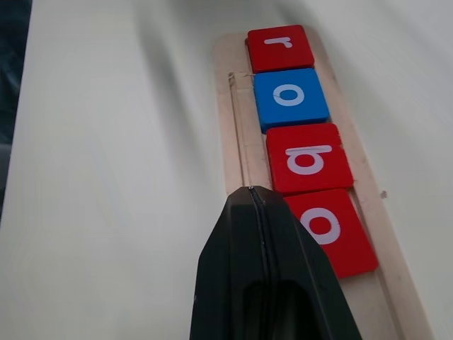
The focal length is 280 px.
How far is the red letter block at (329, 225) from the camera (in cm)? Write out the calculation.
Actual span ≈ 3.2 cm
Endpoints: (315, 193), (352, 275)
Apparent span = √((352 - 315)² + (275 - 193)²) = 90 px
Distance = focal length · actual span / apparent span = 280 · 3.2 / 90 = 10.0 cm
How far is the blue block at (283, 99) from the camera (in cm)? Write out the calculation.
Actual span ≈ 3.1 cm
Endpoints: (257, 104), (322, 92)
Apparent span = √((322 - 257)² + (104 - 92)²) = 66 px
Distance = focal length · actual span / apparent span = 280 · 3.1 / 66 = 13.2 cm
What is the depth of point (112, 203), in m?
0.128
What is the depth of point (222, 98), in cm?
14.1
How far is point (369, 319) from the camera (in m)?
0.097
